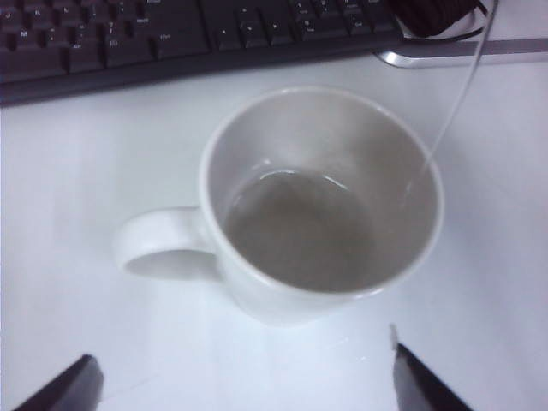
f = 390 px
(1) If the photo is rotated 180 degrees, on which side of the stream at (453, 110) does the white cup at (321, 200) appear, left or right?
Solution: Right.
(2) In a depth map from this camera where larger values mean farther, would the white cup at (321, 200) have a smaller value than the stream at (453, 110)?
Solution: Yes.
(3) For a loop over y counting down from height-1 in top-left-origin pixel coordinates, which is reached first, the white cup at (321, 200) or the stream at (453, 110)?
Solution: The white cup.
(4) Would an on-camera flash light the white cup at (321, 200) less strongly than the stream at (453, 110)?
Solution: No.
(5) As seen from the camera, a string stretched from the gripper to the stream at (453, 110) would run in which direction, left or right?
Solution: Right.
